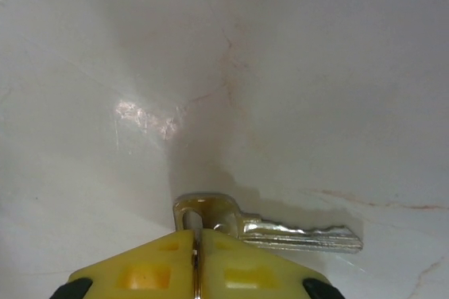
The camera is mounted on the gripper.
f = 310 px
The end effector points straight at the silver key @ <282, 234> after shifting 24 mm to the right and 6 mm up.
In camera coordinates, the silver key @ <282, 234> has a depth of 90 mm.
